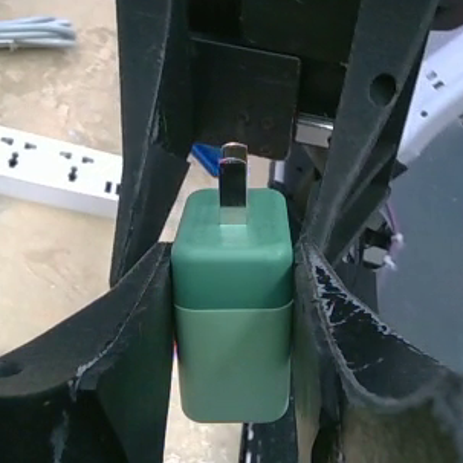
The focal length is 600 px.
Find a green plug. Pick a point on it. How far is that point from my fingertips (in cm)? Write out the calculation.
Where the fingertips would meet: pixel (237, 256), depth ~ 14.8 cm
Green plug: pixel (234, 249), depth ~ 12.6 cm
Forward = object depth - fingertip depth = 12.6 - 14.8 = -2.2 cm
Right of the fingertips ~ 0.1 cm
Down from the fingertips ~ -0.5 cm
Distance = sqrt(forward**2 + right**2 + down**2) = sqrt((-2.2)**2 + 0.1**2 + (-0.5)**2) = 2.3 cm
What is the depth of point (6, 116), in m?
0.561
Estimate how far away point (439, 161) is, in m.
0.819
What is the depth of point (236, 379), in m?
0.133
